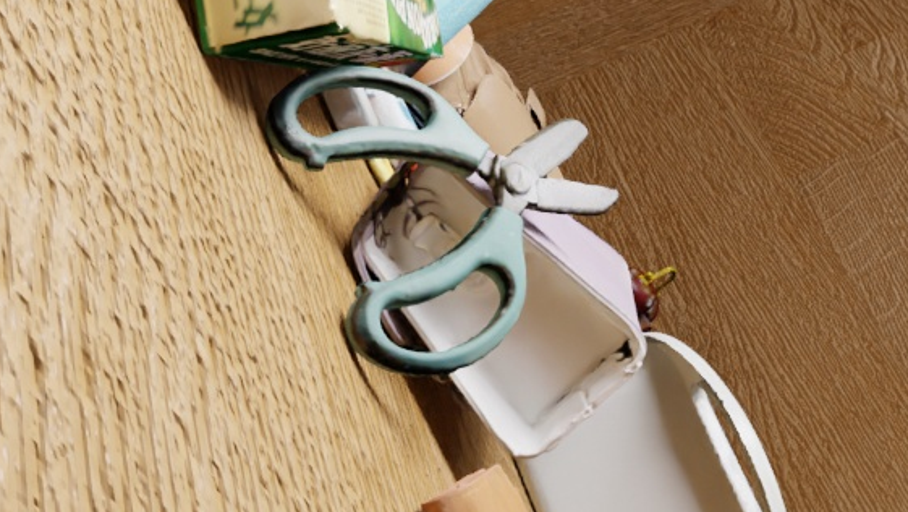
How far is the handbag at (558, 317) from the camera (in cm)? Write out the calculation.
Edge pixels: (409, 170), (603, 401)
Real size: about 15.6 cm
Size in pixels = sqrt((603 - 409)^2 + (401 - 170)^2) = 302 px
Focal length: about 1490 px
Depth = focal length * real size / size in pixels = 1490 * 15.6 / 302 = 77.0 cm
